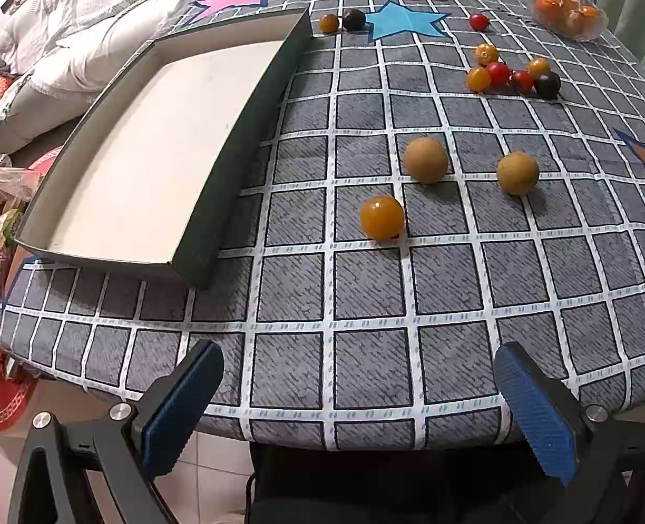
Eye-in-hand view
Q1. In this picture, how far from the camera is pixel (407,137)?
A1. 19.8 cm

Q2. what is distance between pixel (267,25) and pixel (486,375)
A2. 36.4 cm

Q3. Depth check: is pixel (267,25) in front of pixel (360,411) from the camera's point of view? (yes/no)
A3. no

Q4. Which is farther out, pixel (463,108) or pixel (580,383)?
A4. pixel (463,108)

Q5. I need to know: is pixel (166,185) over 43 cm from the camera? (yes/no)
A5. no

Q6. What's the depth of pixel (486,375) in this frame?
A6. 12.8 cm

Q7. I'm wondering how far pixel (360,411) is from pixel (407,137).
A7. 16.7 cm

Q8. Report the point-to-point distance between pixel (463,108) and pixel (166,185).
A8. 22.4 cm

